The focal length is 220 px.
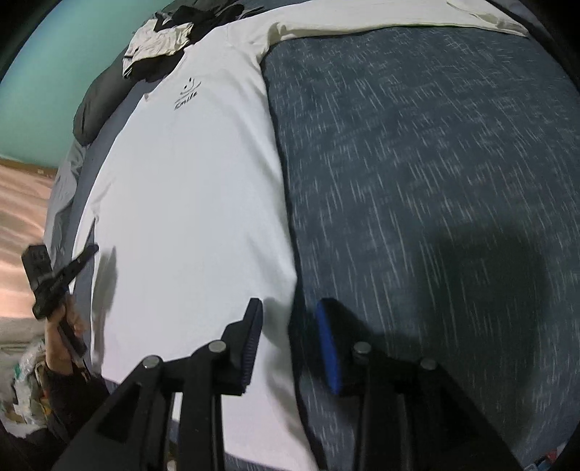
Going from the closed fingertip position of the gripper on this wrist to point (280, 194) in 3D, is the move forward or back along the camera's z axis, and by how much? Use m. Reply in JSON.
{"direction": "forward", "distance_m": 0.029}

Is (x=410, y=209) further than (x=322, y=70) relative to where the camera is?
No

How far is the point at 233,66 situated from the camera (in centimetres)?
22.7

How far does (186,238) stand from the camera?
8.02 inches

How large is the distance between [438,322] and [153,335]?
276 mm

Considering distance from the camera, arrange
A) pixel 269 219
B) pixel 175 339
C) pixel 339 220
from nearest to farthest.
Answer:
pixel 339 220
pixel 269 219
pixel 175 339

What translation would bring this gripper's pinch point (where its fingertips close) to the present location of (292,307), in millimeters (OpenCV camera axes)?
(1, 0, 9)

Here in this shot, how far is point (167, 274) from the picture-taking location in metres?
0.212

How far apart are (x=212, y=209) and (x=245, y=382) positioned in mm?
157

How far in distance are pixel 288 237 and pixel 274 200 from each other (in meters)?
0.031

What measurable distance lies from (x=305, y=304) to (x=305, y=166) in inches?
3.79

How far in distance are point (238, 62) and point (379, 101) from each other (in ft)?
0.737

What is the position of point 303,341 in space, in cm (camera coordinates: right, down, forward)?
(0.9, 5.7, 13.0)

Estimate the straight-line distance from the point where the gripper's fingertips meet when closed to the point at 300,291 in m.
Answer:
0.015

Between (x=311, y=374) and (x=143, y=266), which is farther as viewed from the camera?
(x=143, y=266)

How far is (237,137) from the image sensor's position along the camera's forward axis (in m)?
0.194

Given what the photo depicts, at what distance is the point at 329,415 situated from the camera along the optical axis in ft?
0.367

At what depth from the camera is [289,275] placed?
0.144 metres

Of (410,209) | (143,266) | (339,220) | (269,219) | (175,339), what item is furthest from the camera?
(143,266)

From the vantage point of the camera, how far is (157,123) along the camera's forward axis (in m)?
0.308

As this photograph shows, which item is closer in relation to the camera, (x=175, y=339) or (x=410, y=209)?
(x=410, y=209)

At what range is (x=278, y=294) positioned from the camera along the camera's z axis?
145 mm

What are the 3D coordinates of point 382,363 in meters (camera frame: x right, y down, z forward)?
(0.034, 0.041, 0.068)

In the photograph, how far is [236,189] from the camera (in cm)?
18.0

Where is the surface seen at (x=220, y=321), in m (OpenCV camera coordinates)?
(-0.055, 0.057, 0.166)

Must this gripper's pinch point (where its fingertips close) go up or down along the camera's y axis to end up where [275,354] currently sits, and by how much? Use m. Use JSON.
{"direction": "down", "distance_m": 0.032}

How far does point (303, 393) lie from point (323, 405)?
0.016 meters
